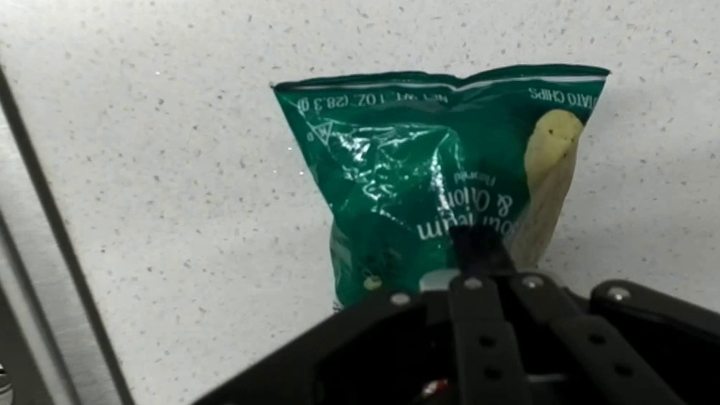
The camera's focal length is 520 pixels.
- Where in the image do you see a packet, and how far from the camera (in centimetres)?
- [402, 160], 15.8 cm
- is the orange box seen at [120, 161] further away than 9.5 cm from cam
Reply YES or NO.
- Orange box not visible
